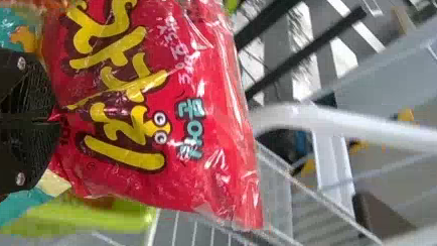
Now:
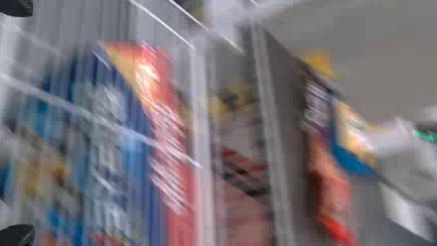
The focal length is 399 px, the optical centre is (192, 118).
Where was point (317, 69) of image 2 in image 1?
out of view
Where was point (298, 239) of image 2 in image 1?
out of view
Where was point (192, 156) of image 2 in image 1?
out of view
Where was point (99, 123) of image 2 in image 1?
out of view
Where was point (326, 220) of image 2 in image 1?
out of view
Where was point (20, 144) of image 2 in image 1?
out of view
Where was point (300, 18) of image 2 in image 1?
[422, 183]
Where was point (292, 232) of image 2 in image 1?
out of view
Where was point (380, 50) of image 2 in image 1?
out of view
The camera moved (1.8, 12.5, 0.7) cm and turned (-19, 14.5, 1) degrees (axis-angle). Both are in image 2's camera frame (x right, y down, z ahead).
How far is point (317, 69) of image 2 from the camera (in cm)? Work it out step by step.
Same point in image 1: out of view, so can't triangulate
Depth by eye ≈ 163.3 cm
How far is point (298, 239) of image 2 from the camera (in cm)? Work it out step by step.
Same point in image 1: out of view, so can't triangulate
Depth by eye ≈ 103.0 cm
